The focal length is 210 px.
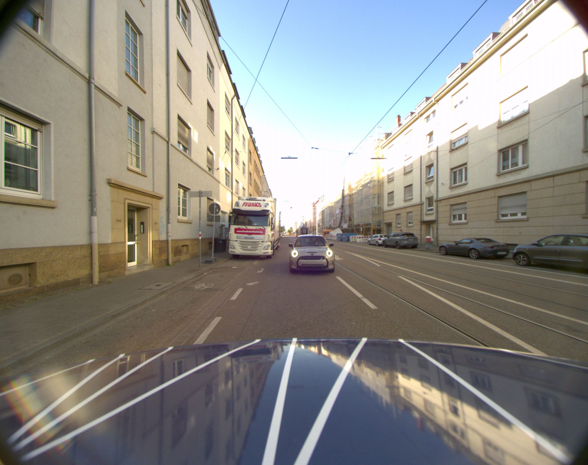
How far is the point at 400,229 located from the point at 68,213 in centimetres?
2884

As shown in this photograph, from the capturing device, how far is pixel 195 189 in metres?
12.0

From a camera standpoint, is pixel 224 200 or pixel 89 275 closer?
pixel 89 275

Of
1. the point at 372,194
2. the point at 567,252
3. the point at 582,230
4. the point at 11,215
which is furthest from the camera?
the point at 372,194

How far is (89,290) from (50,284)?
900 mm

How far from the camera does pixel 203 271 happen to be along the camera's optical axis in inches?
338

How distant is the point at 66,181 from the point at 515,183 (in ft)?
70.0

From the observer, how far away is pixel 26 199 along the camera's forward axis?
4.35m

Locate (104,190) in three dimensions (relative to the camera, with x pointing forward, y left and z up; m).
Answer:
(5.97, 5.52, 1.28)

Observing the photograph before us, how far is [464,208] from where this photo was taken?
17295 millimetres

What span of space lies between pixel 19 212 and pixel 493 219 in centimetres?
2223

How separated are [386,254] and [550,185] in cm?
938

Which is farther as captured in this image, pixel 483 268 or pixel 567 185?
pixel 567 185

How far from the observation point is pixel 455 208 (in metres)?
18.2

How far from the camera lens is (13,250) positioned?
4004mm

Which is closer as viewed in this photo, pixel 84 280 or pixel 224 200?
pixel 84 280

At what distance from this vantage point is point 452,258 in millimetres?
13535

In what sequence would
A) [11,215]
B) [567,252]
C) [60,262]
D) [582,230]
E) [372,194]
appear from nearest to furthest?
[11,215] < [60,262] < [567,252] < [582,230] < [372,194]

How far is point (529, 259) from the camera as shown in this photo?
30.7 ft

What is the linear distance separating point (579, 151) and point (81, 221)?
68.4 feet

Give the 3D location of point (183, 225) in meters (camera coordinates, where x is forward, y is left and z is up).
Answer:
(10.58, 5.73, 0.47)

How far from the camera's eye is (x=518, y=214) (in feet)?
43.7

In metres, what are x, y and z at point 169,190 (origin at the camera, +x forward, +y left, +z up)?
(9.40, 5.70, 2.00)
